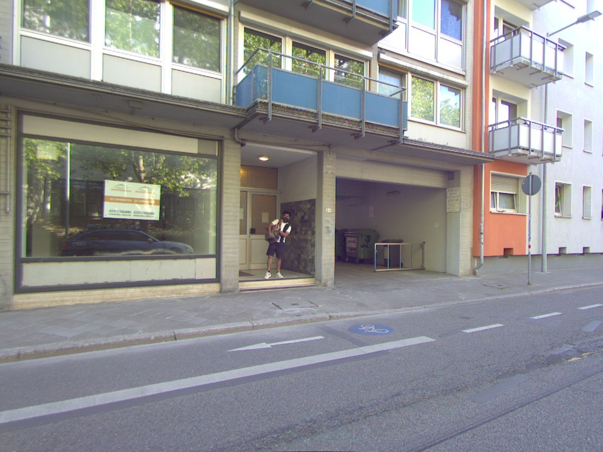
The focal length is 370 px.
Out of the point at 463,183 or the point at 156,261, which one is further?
the point at 463,183

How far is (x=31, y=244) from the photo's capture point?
11031 millimetres

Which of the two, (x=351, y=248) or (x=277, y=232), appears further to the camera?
(x=351, y=248)

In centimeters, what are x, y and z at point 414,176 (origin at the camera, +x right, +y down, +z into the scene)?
(363, -154, 1177)

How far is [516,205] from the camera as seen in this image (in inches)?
536

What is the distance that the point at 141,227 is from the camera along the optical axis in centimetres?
2050

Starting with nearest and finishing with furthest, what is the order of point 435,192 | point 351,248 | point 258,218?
point 258,218
point 435,192
point 351,248

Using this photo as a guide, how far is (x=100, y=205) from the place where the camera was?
7.32 m

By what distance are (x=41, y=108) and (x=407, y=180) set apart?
9.35 metres

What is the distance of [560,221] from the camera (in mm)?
14576

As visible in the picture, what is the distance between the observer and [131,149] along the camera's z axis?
25.4ft

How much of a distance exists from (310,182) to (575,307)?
21.5 ft

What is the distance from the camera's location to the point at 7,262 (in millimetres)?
6590

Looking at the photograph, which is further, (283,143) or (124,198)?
(283,143)

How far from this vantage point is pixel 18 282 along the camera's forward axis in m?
6.71

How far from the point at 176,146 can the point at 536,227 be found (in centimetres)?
1308

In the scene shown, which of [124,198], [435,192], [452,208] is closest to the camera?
[124,198]

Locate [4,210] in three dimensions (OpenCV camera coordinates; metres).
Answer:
(-5.06, -0.25, 6.55)

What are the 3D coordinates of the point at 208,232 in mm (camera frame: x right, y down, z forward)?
(-2190, 152, 8870)

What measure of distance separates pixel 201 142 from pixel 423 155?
257 inches

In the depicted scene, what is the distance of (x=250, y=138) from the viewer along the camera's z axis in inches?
342

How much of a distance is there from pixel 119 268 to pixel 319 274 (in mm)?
4554

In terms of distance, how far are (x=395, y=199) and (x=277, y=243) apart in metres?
7.21
